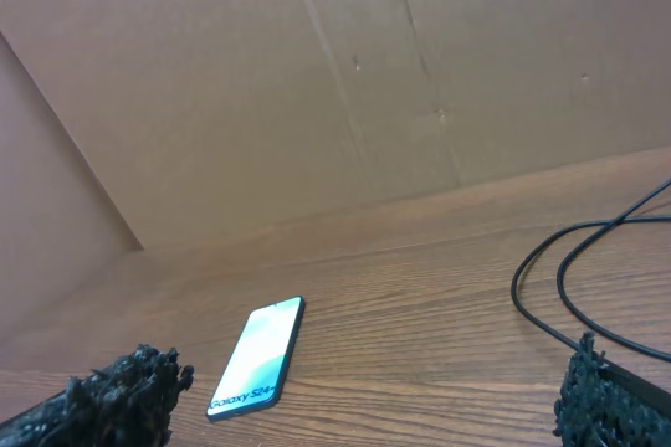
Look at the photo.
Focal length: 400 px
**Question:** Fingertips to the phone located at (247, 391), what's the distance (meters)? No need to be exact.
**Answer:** 0.34

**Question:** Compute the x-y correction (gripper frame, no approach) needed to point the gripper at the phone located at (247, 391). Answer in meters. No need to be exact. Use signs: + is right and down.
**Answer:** -0.12, 0.24

